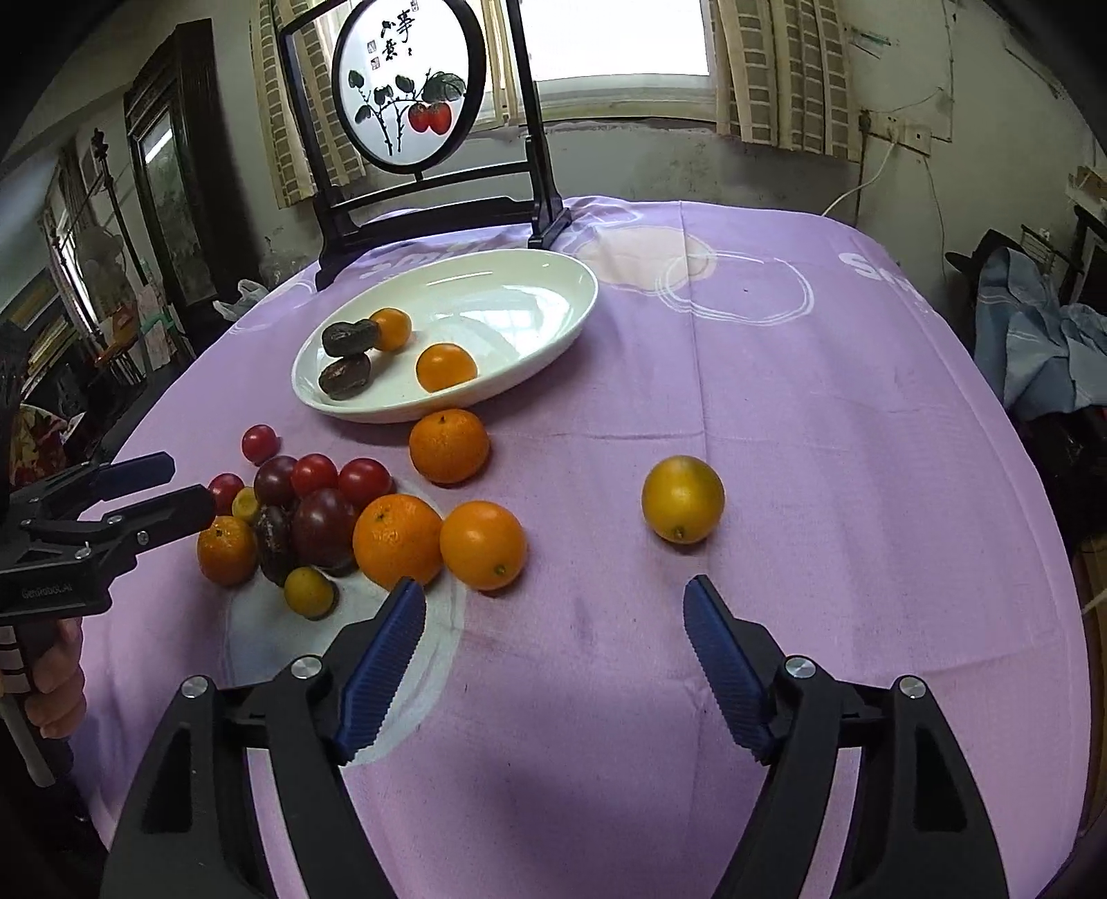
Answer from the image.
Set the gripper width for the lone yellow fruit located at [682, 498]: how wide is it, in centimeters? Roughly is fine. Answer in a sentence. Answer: The physical width of the lone yellow fruit located at [682, 498] comes out to 4 centimeters.
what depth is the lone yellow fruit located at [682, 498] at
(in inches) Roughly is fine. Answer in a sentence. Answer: The distance between the lens and the lone yellow fruit located at [682, 498] is 7 inches.
